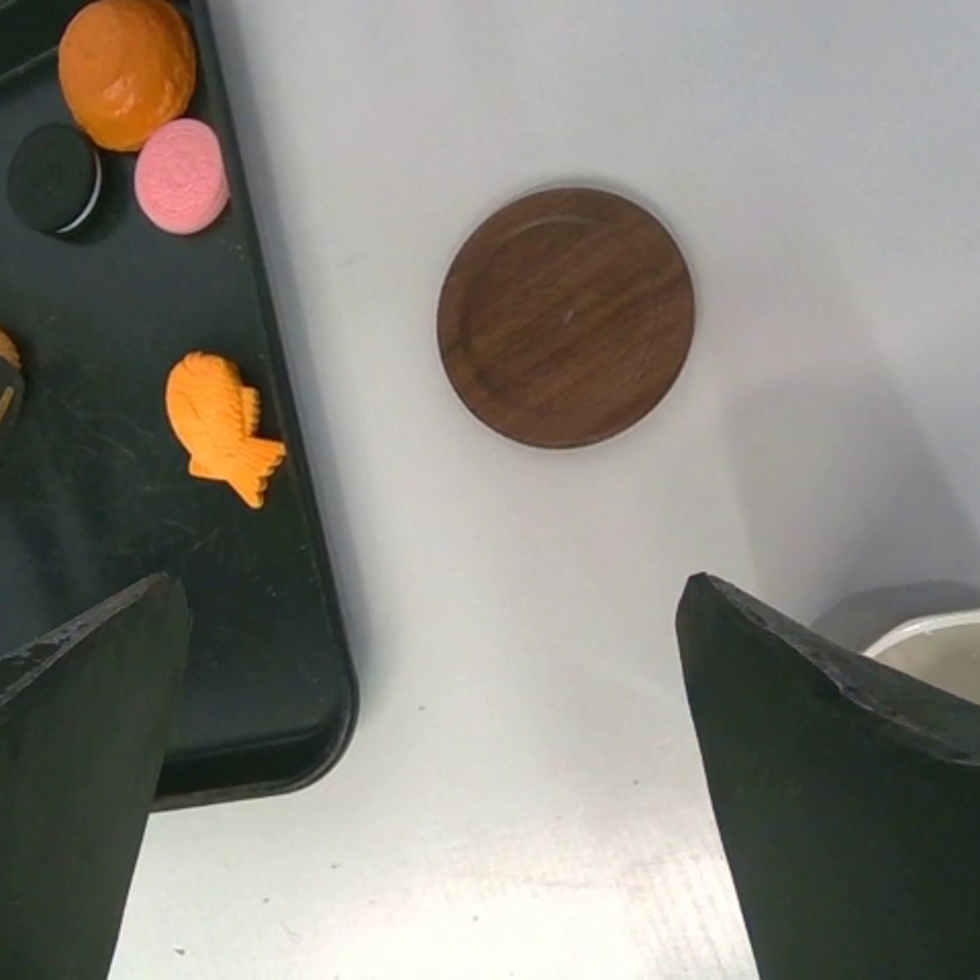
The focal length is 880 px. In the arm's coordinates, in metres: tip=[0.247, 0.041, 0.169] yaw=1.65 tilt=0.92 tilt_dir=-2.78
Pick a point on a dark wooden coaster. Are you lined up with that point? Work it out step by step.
Dark wooden coaster: at (564, 317)
Where the gripper would land if lowered vertically: (596, 531)
Gap right in the picture: about -0.011 m
Gap up in the picture: about 0.073 m
Picture right, in the arm's axes = (cos(yaw), sin(yaw)) = (cos(1.65), sin(1.65)) = (-0.079, 0.997)
Picture up, in the arm's axes = (-sin(yaw), cos(yaw)) = (-0.997, -0.079)
Move = gap right * picture right + gap up * picture up = -0.011 * (-0.079, 0.997) + 0.073 * (-0.997, -0.079) = (-0.072, -0.017) m
New position = tip + move = (0.247, 0.041) + (-0.072, -0.017) = (0.175, 0.024) m
Distance to move = sqrt((-0.072)^2 + (-0.017)^2) = 0.074 m
Lined up (within 0.02 m)? 0.074 >= 0.02, so no
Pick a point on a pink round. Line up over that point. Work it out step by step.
Pink round: at (178, 182)
Where the gripper would land if lowered vertically: (596, 531)
Gap right in the picture: about -0.168 m
Gap up in the picture: about 0.136 m
Picture right, in the arm's axes = (cos(yaw), sin(yaw)) = (cos(1.65), sin(1.65)) = (-0.079, 0.997)
Picture up, in the arm's axes = (-sin(yaw), cos(yaw)) = (-0.997, -0.079)
Move = gap right * picture right + gap up * picture up = -0.168 * (-0.079, 0.997) + 0.136 * (-0.997, -0.079) = (-0.122, -0.178) m
New position = tip + move = (0.247, 0.041) + (-0.122, -0.178) = (0.125, -0.137) m
Distance to move = sqrt((-0.122)^2 + (-0.178)^2) = 0.216 m
Lined up to begin with (within 0.02 m)? 0.216 >= 0.02, so no
